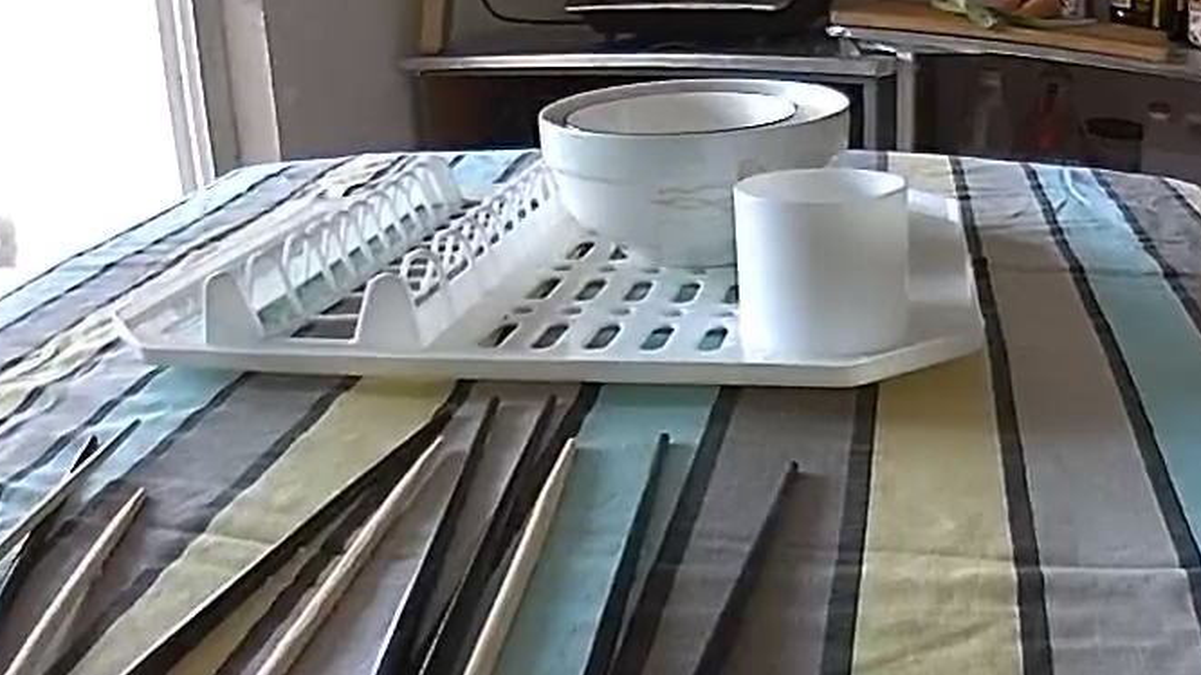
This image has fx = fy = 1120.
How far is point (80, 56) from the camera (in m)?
1.430
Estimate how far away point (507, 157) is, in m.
0.795
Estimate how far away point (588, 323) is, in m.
0.471
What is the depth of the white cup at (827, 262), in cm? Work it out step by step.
Physical size ≈ 6.3 cm
Opposite edges: (737, 265), (905, 260)
Size in pixels = sqrt((905 - 737)^2 + (265 - 260)^2) = 168 px
Depth = focal length * physical size / size in pixels = 1120 * 6.3 / 168 = 42.0 cm
